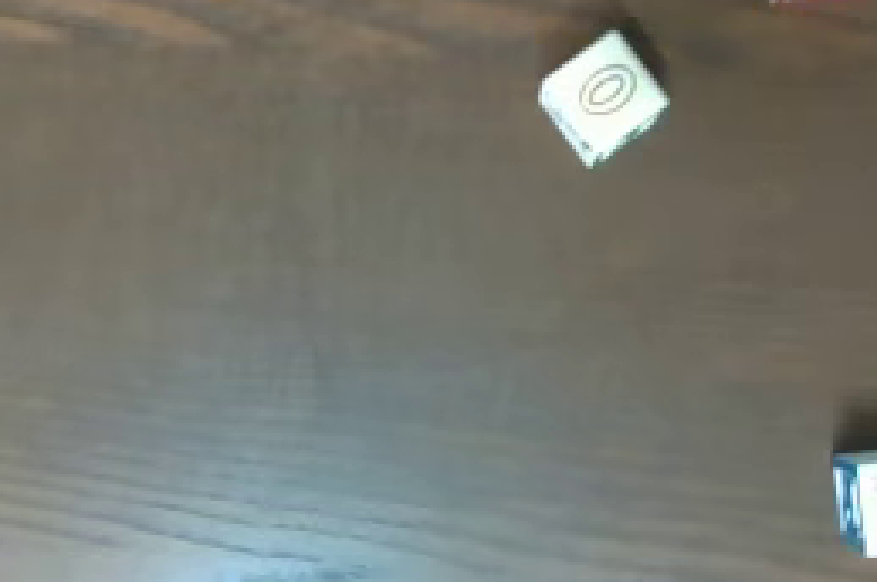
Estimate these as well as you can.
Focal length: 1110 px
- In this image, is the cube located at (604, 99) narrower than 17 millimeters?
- no
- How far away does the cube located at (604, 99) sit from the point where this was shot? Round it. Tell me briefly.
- From the viewpoint of this photo, the cube located at (604, 99) is 14 inches away.
